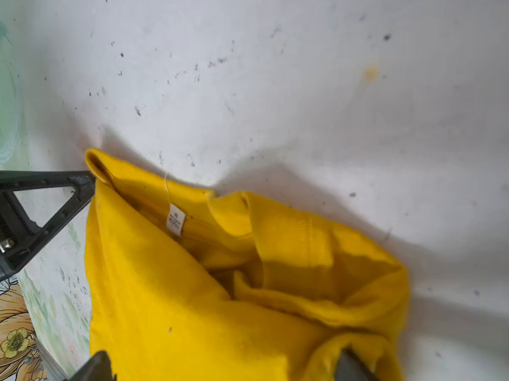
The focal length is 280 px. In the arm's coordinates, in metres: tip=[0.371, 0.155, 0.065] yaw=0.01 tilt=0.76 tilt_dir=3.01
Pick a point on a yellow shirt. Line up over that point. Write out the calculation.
Yellow shirt: at (228, 309)
Going straight down, the gripper lands at: (250, 335)
Offset right in the image ≈ -0.014 m
Offset up in the image ≈ 0.001 m
Image right, in the arm's axes = (cos(yaw), sin(yaw)) = (cos(0.01), sin(0.01)) = (1.000, 0.010)
Image up, in the arm's axes = (-sin(yaw), cos(yaw)) = (-0.010, 1.000)
Move = offset right · image right + offset up · image up = -0.014 · (1.000, 0.010) + 0.001 · (-0.010, 1.000) = (-0.014, 0.001) m
New position = tip + move = (0.371, 0.155) + (-0.014, 0.001) = (0.357, 0.156) m
Length of the move = √((-0.014)² + 0.001²) = 0.014 m
Lined up already (within 0.02 m)? 0.014 < 0.02, so yes
